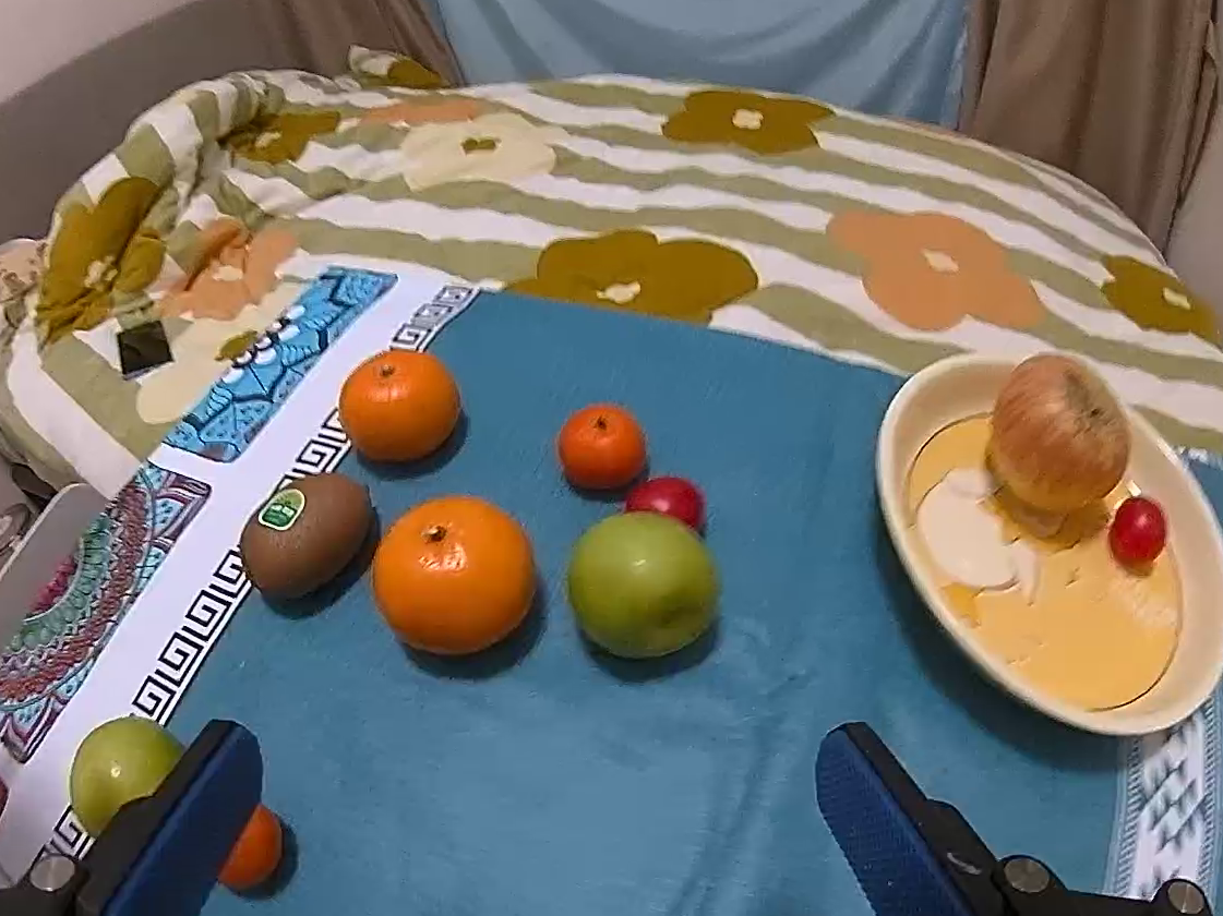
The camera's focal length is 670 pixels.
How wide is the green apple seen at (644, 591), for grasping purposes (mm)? 51 mm wide.
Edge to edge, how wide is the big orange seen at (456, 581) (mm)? 58 mm
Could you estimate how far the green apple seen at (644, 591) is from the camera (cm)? I'd estimate 21.4 cm.
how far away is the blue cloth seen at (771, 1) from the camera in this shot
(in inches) Roughly 39.8 in from the viewpoint.
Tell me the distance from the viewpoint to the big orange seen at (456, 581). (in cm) It's 22.7 cm away.
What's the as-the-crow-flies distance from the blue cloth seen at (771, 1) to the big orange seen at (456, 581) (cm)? About 150.7 cm.
